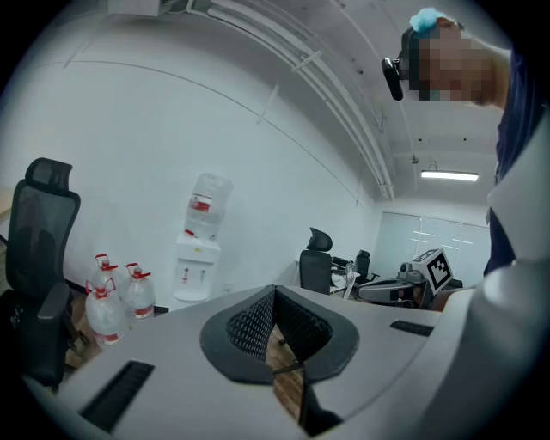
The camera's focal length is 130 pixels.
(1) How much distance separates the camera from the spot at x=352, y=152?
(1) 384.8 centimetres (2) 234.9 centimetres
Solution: (2)
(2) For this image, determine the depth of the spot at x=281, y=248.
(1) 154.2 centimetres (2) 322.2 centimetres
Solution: (1)
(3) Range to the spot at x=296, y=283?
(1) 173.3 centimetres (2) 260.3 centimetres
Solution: (1)
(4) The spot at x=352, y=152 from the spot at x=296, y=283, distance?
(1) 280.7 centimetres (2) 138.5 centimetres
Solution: (1)
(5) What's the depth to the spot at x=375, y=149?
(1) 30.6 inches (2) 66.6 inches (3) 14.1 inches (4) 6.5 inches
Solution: (2)
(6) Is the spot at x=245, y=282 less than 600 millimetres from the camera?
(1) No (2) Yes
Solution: (1)
